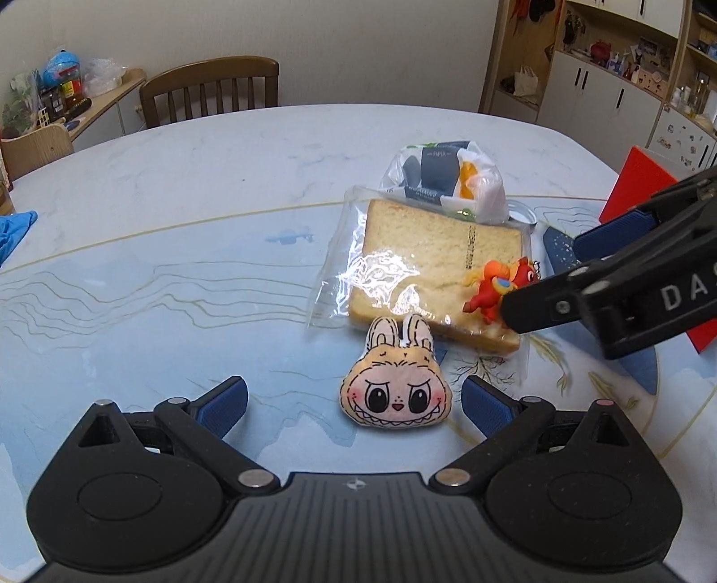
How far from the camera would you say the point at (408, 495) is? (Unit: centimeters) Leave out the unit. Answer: 5.5
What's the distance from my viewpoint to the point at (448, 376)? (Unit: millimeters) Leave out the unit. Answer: 179
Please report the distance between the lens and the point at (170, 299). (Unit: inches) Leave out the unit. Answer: 8.0
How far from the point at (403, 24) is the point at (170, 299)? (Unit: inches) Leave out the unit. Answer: 47.3
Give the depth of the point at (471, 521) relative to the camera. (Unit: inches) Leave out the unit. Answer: 1.9
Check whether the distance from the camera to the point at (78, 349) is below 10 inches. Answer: yep
